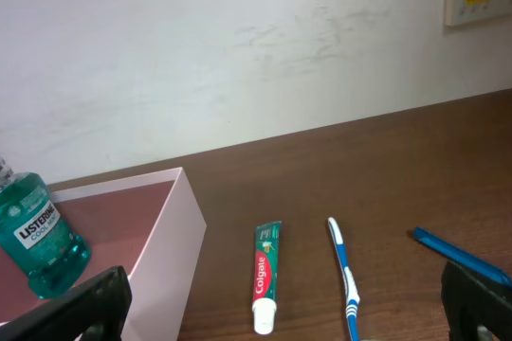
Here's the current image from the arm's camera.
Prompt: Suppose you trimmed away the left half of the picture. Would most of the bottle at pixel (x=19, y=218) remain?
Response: No.

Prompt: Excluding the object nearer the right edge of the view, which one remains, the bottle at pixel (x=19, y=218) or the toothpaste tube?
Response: The bottle.

